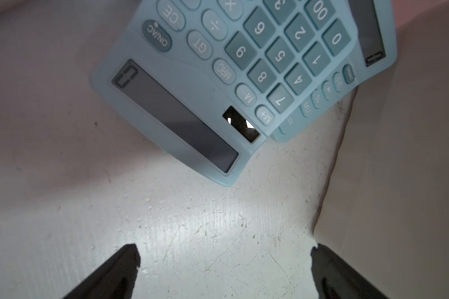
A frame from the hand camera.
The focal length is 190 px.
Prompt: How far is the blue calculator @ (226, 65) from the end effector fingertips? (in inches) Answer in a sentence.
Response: The gap between the jaw tips and the blue calculator is about 4.0 inches.

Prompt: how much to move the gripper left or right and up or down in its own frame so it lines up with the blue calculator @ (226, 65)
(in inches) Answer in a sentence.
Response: In the tool frame, pointing the fingers straight at the blue calculator @ (226, 65) calls for a shift of 0.1 inches to the right and 3.2 inches up.

